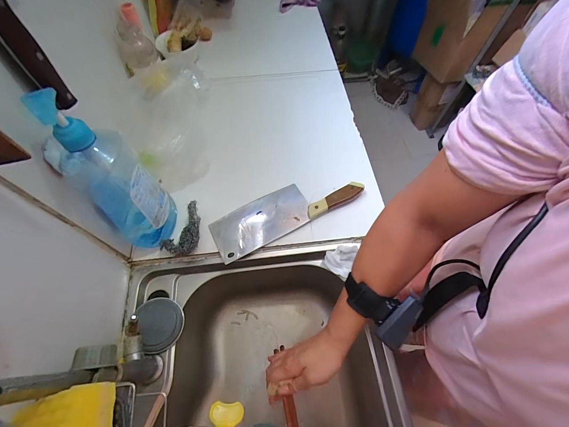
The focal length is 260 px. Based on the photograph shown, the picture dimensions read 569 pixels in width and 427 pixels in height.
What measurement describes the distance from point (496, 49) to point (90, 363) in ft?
5.98

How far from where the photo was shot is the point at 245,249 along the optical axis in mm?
478

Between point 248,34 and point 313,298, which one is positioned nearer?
point 313,298

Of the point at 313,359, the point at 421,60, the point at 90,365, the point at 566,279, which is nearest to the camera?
the point at 566,279

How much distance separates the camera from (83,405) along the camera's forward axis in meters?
0.21

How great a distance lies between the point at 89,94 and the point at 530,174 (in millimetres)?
798

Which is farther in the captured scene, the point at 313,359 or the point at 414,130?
the point at 414,130

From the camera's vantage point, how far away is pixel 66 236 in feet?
1.15

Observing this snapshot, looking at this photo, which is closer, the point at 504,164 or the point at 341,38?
the point at 504,164

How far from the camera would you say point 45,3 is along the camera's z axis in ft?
1.55

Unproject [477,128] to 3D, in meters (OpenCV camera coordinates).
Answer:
(0.161, -0.071, 0.219)

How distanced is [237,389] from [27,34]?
2.089ft

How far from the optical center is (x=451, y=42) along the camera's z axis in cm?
130.9

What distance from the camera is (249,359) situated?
1.891 feet

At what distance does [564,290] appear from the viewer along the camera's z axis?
176mm

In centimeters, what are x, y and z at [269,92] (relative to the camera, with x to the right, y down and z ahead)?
(-4.3, -35.2, 76.2)

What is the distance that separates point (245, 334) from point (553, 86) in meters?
0.61

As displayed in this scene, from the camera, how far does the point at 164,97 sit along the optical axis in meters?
0.46

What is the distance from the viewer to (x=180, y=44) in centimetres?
66.0

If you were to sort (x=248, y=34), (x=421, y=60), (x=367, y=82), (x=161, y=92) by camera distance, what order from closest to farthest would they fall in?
(x=161, y=92) → (x=248, y=34) → (x=421, y=60) → (x=367, y=82)

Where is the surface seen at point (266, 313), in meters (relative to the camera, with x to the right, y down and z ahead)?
(-0.041, 0.232, 0.608)

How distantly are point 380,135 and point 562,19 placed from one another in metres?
1.75

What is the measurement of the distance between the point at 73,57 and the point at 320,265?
26.42 inches
